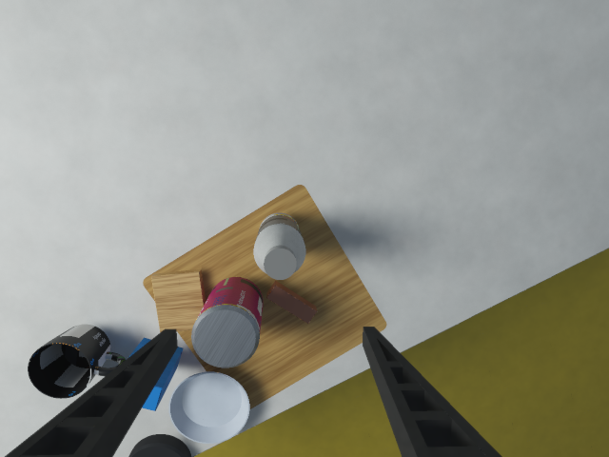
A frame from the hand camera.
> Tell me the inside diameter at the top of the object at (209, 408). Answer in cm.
10.6
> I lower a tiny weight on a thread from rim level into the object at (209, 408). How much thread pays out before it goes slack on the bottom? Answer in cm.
1.7
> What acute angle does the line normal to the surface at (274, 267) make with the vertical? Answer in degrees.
0
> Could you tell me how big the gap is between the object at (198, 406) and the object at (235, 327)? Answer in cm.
5.8
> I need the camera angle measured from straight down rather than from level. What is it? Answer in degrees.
10
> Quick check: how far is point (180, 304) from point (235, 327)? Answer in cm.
12.8
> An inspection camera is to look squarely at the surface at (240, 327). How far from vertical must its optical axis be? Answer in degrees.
0
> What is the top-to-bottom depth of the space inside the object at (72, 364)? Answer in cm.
5.9
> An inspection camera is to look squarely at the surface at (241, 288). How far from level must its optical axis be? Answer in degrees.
0
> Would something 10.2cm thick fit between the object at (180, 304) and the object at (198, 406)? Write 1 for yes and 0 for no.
0
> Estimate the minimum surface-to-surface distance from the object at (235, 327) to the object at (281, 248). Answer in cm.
4.9
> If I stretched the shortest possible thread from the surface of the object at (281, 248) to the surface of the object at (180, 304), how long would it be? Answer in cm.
8.9
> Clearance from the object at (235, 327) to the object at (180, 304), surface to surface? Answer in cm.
0.4
